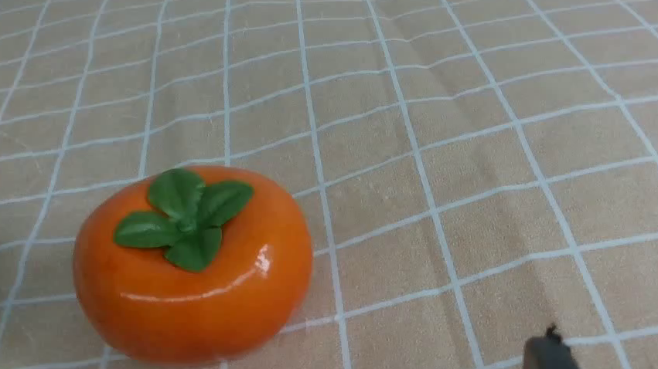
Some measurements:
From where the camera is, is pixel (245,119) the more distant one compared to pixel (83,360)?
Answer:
yes
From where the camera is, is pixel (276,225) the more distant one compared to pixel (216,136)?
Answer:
no
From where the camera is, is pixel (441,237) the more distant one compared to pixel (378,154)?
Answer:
no
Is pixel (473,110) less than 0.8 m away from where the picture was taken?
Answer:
yes
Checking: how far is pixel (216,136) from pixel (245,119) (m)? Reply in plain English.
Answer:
Estimated: 0.020 m.
